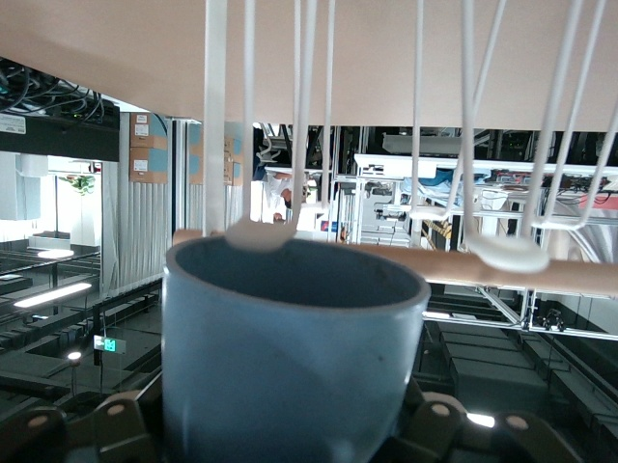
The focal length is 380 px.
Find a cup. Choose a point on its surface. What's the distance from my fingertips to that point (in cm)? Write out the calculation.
Where the fingertips would meet: at (288, 377), depth ≈ 16.4 cm
Cup: at (291, 358), depth ≈ 7.8 cm
Forward = object depth - fingertip depth = 7.8 - 16.4 = -8.6 cm
Right of the fingertips ≈ 0.6 cm
Down from the fingertips ≈ -3.6 cm
Distance = √(forward² + right² + down²) = √((-8.6)² + 0.6² + (-3.6)²) = 9.3 cm
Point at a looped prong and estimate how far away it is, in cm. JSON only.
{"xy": [507, 253], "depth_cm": 10.8}
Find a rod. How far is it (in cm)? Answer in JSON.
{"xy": [560, 275], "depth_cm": 15.2}
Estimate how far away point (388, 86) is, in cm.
50.3
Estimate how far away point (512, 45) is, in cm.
34.3
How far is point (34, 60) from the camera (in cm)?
47.8
